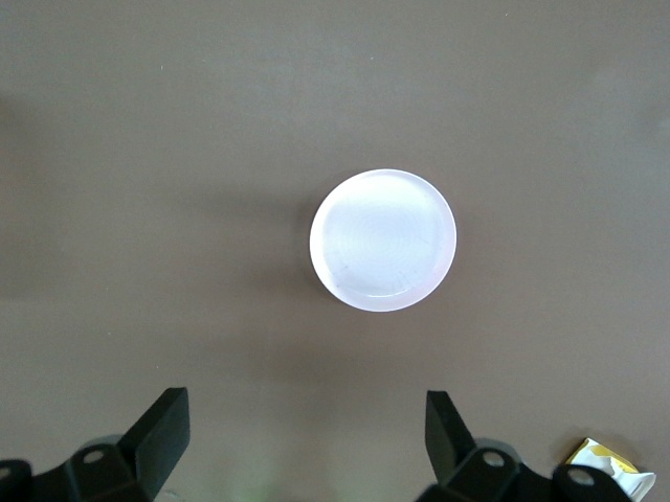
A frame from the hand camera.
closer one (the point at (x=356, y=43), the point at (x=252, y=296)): the point at (x=356, y=43)
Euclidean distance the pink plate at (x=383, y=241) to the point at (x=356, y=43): 24 cm
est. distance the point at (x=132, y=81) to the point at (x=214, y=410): 45 cm
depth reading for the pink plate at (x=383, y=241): 52 cm
